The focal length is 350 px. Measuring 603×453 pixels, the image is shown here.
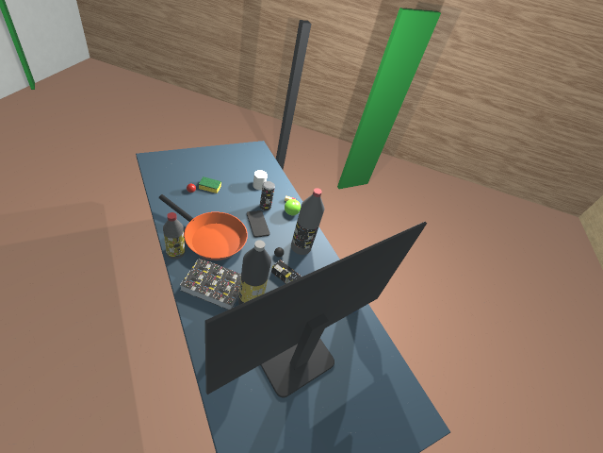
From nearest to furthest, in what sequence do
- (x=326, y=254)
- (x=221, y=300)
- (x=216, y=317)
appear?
(x=216, y=317) → (x=221, y=300) → (x=326, y=254)

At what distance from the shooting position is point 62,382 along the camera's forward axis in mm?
1754

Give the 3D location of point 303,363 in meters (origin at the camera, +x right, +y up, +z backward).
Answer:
(0.008, -0.437, -1.103)

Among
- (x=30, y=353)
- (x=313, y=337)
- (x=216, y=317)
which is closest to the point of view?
(x=216, y=317)

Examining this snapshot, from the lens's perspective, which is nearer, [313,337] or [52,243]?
[313,337]

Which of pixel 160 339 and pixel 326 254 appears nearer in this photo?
pixel 326 254

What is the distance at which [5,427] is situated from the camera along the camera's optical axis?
5.217ft

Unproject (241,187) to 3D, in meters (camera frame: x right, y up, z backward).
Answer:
(-0.282, 0.184, -1.631)

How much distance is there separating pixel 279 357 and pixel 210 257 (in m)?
0.44

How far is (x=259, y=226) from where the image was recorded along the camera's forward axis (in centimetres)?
147.0

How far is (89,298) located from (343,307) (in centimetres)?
176.9

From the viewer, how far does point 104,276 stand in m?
2.19

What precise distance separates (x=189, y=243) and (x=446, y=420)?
1775 millimetres

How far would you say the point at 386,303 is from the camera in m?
2.47

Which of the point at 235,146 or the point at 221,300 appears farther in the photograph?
the point at 235,146

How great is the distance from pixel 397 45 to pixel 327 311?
6.946 ft

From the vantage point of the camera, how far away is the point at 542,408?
2.16 m

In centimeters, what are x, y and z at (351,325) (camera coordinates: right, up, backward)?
(18.1, -35.4, -124.4)

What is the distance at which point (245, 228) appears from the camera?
1.40m

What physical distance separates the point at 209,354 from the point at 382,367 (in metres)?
0.68

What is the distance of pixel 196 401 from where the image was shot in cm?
181.3

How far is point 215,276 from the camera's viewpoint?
1.23 meters

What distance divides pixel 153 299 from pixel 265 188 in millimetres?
1203
